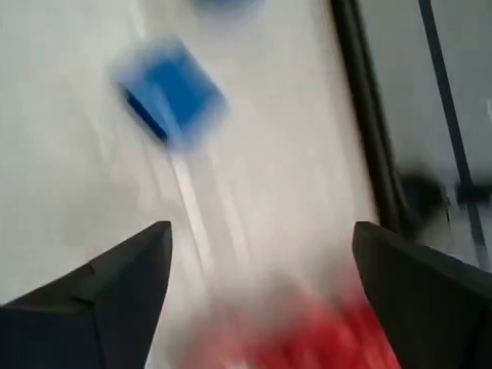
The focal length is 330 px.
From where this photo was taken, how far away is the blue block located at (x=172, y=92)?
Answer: 24.1 cm
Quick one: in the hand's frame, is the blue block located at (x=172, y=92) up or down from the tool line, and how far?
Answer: 3.3 cm up
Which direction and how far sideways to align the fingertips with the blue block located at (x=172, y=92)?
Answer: 5.4 cm to the left
